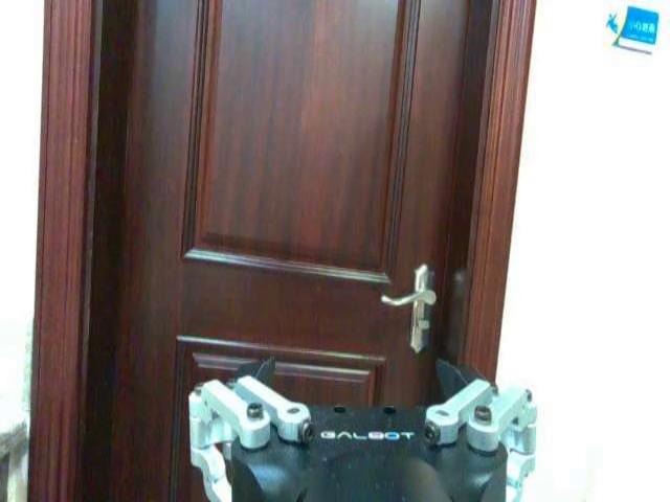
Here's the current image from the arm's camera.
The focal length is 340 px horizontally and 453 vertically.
how far away is pixel 373,196 from the door handle at 412,303
Answer in millimeters.
About 195 millimetres.

What's the distance to pixel 208,36 from the camera position, in millimeters?
About 677 millimetres.

What's the depth to the door handle at 412,303, in millimeters?
About 746 millimetres.

By what amount is pixel 556,362 deeper than pixel 76,124, in millimeters?
About 151 millimetres.

For this image, is pixel 373,196 less than 410 millimetres away from the camera?
No.

Give me the range from the camera to pixel 519,204. Answer in millimeters.
About 677 millimetres.

